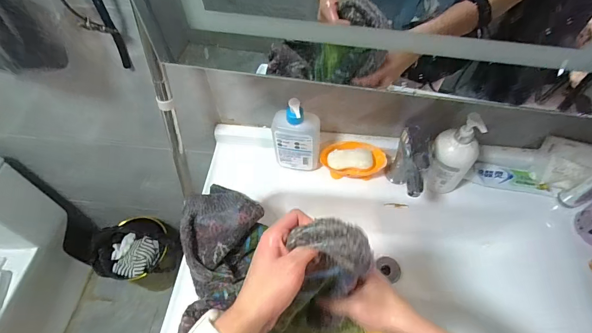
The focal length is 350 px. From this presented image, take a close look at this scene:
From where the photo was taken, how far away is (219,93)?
68.6 cm

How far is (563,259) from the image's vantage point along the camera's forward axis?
0.63 metres

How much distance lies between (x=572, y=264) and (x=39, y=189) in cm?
137.3

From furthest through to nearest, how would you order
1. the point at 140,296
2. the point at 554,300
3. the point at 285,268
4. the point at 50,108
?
the point at 140,296
the point at 50,108
the point at 554,300
the point at 285,268

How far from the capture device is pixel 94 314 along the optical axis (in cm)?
131.2

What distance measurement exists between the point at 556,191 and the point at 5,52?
993 millimetres

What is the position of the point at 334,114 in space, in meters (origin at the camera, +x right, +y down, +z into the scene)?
(0.077, -0.104, 0.687)

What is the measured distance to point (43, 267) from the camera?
3.741 ft

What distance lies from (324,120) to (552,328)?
551 mm

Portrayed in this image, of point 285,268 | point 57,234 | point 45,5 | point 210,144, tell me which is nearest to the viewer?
point 285,268

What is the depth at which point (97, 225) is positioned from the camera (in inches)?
47.42

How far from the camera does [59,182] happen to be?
3.621 ft

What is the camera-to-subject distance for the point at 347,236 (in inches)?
13.66

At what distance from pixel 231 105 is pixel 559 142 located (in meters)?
0.63

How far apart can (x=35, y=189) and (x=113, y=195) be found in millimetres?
214

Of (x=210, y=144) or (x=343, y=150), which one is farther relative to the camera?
(x=210, y=144)

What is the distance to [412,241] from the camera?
80.2cm

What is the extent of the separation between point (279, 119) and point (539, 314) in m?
0.59

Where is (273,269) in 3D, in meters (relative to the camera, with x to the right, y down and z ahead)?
(-0.021, 0.097, 0.326)

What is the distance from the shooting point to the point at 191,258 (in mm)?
566

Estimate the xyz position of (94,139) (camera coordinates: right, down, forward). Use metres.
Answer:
(-0.590, -0.079, 1.013)

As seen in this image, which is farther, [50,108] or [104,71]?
[50,108]
